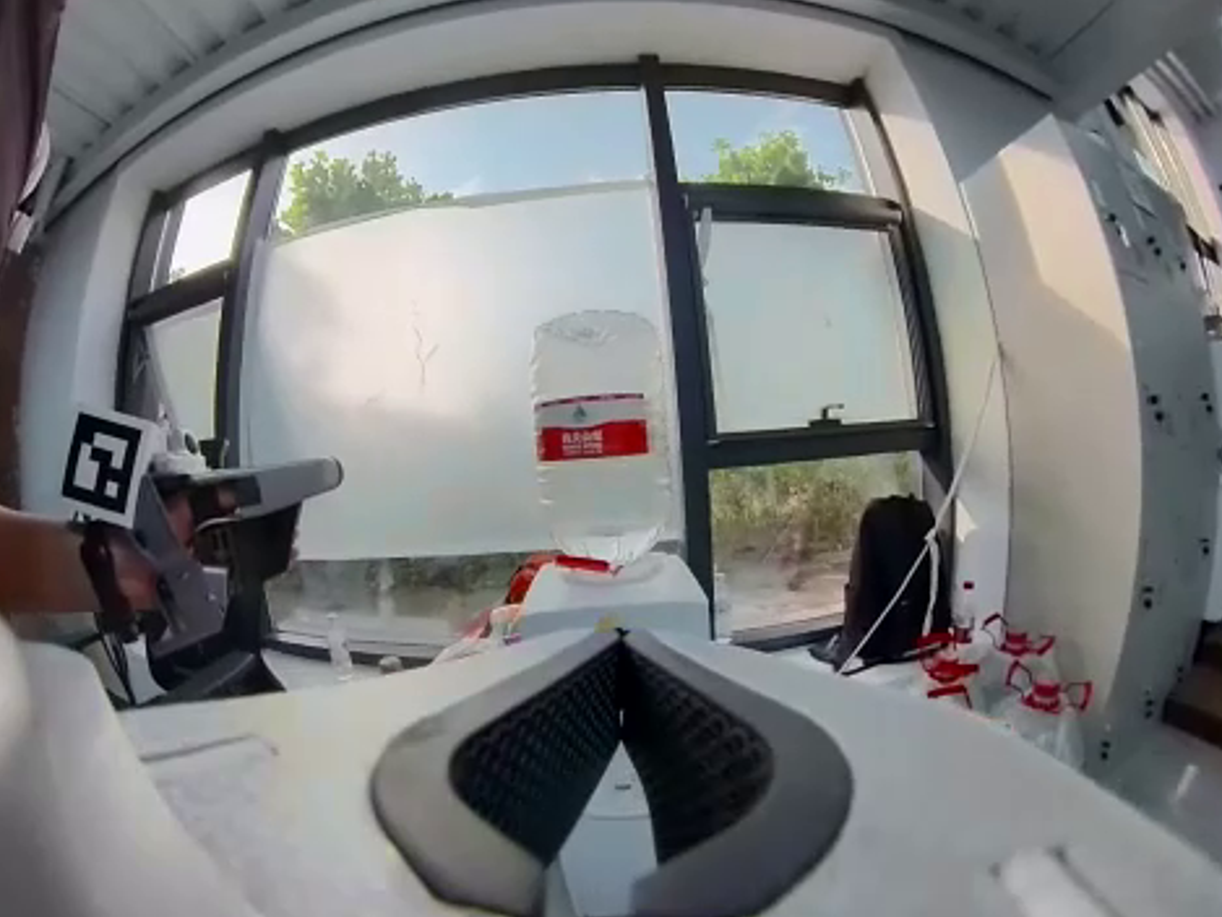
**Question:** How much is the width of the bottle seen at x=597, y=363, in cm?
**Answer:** It's about 21.3 cm across.

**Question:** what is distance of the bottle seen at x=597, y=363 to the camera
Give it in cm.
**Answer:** The depth is 61.5 cm.

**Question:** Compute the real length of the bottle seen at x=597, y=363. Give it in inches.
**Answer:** It's about 16.7 in long.

